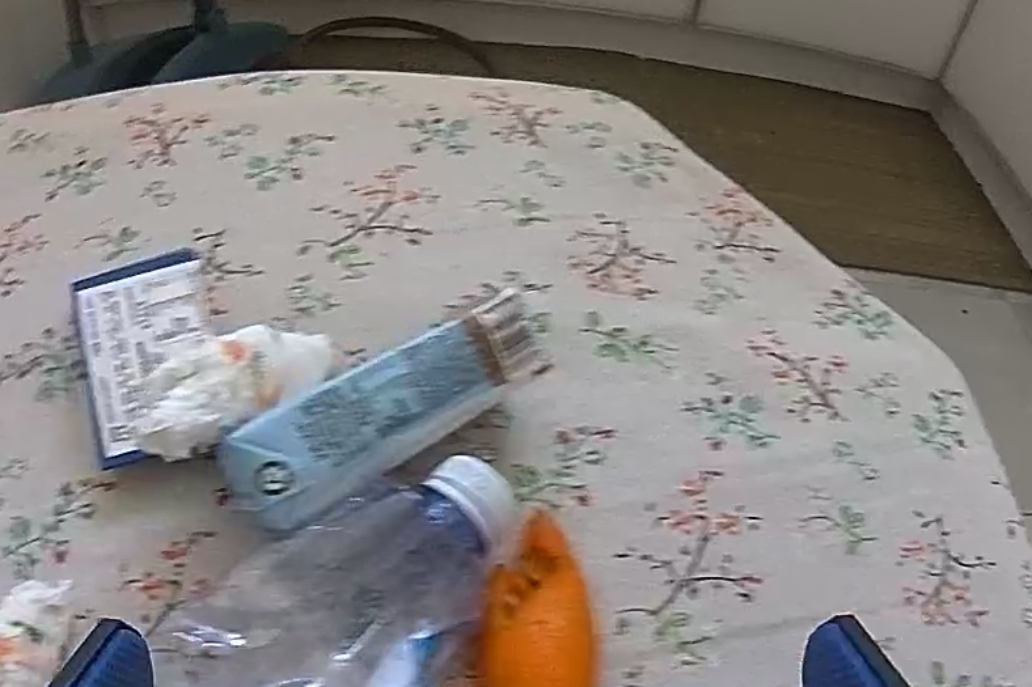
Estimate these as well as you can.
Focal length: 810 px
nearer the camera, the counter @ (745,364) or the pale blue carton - the pale blue carton
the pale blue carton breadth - 37 millimetres
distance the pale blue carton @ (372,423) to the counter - 192 millimetres
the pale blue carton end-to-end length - 123 millimetres
